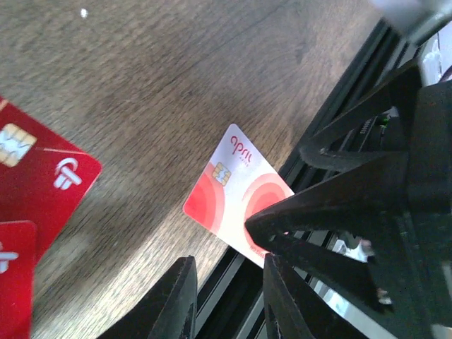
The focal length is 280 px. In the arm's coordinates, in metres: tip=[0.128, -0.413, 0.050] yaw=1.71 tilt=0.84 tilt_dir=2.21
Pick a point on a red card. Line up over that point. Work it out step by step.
Red card: at (18, 236)
Going straight down, the gripper lands at: (167, 244)
Gap right in the image ≈ -0.054 m
Gap up in the image ≈ 0.016 m
Image right, in the arm's axes = (cos(yaw), sin(yaw)) = (cos(1.71), sin(1.71)) = (-0.139, 0.990)
Image up, in the arm's axes = (-sin(yaw), cos(yaw)) = (-0.990, -0.139)
Move = gap right × image right + gap up × image up = -0.054 × (-0.139, 0.990) + 0.016 × (-0.990, -0.139) = (-0.008, -0.056) m
Goal = tip + move = (0.128, -0.413) + (-0.008, -0.056) = (0.120, -0.469) m
Distance to move = √((-0.008)² + (-0.056)²) = 0.057 m
Lined up to begin with (within 0.02 m)? 0.057 ≥ 0.02, so no
